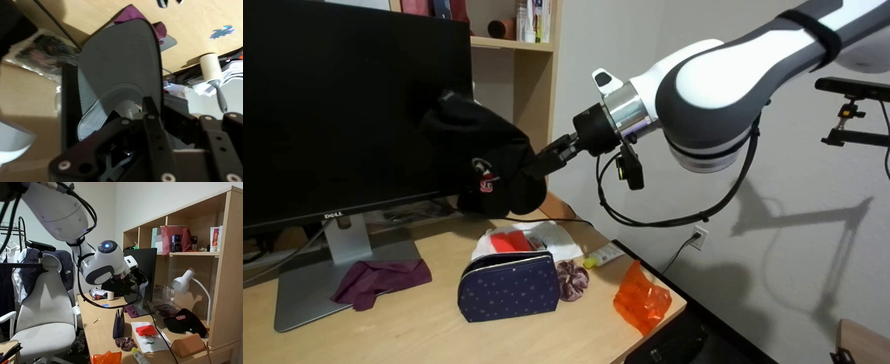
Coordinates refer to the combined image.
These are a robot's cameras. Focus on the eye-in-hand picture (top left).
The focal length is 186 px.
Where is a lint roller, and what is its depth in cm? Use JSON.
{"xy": [210, 67], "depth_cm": 70.7}
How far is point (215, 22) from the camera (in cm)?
52.3
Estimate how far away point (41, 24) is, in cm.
46.8
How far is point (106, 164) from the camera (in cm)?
11.0
